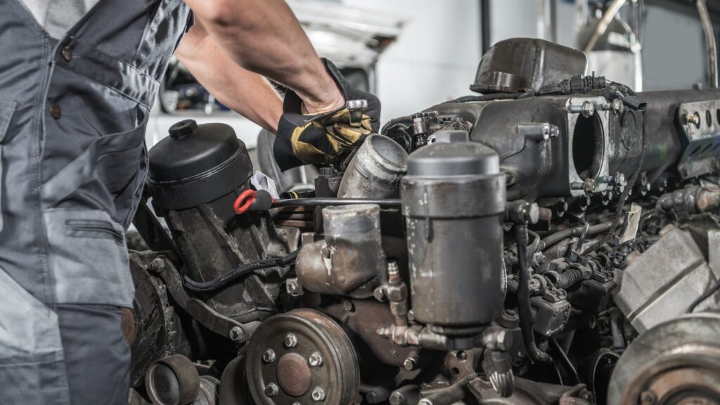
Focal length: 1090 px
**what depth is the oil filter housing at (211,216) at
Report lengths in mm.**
1410

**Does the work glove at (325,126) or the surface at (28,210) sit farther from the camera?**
work glove at (325,126)

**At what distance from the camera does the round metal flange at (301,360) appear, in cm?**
130.6

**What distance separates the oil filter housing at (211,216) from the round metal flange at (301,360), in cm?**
23.5

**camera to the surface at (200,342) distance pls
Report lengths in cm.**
149.4

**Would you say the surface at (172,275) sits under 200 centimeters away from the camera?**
Yes.

